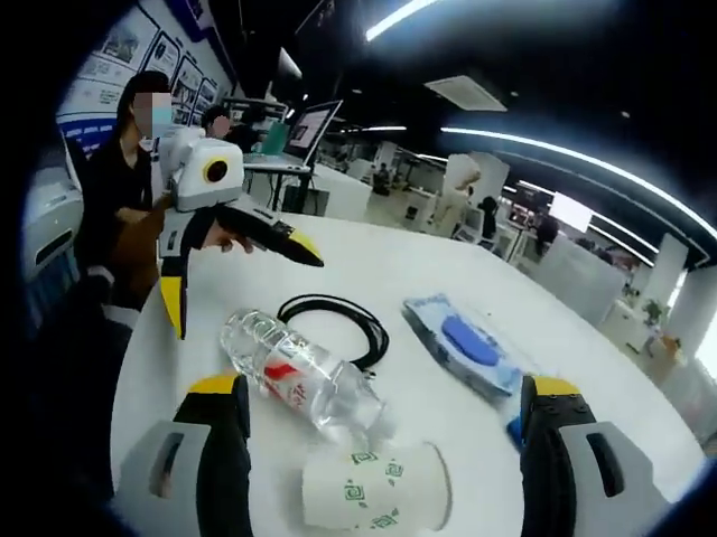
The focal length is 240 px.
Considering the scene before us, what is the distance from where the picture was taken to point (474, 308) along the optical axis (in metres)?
0.46

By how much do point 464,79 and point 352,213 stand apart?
7.607 feet

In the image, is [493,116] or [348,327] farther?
[493,116]

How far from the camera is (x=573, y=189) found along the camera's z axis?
3.33 metres

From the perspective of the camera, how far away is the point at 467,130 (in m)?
3.88

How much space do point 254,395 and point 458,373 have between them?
0.763 feet

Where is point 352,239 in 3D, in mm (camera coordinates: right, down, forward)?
(-72, -86, 611)

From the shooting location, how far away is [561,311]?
0.65 m

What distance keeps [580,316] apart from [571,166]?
406.6 cm

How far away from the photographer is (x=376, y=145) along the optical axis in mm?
5155

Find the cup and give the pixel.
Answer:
(375, 492)

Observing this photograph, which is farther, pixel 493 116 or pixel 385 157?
pixel 385 157

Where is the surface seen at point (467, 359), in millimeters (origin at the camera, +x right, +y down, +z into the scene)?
(114, 113, 281)

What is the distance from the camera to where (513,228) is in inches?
136.43

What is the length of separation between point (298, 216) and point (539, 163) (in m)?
4.94

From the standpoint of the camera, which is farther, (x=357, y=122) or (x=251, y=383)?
(x=357, y=122)

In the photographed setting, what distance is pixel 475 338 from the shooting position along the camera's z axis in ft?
1.09

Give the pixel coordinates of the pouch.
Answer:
[515,431]

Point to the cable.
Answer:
[342, 319]

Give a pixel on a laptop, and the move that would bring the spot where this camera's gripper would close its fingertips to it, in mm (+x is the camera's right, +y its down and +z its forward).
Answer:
(303, 134), offset (-284, -543, 578)

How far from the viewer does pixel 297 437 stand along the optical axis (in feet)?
0.49

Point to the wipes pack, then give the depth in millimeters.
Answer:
(471, 347), 302 millimeters
